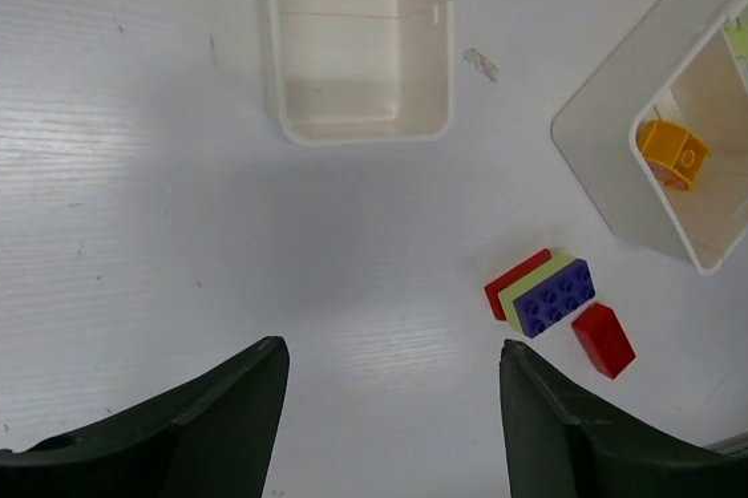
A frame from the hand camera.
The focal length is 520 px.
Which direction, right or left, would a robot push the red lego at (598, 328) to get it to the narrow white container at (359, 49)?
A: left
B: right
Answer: A
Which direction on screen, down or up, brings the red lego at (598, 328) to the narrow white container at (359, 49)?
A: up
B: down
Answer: A
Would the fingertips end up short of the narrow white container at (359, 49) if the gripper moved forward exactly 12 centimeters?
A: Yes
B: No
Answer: A
